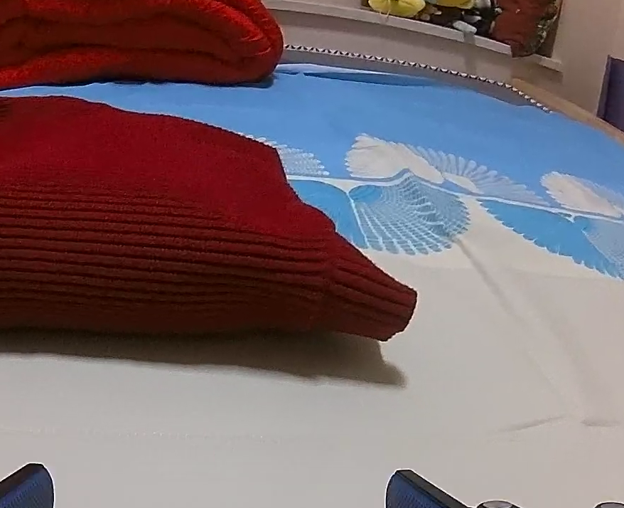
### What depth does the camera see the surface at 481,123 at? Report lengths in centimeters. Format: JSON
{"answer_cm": 95.7}

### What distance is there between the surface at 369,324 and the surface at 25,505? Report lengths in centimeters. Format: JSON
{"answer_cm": 21.2}

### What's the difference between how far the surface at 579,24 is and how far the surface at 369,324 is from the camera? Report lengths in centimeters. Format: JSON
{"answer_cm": 118.8}

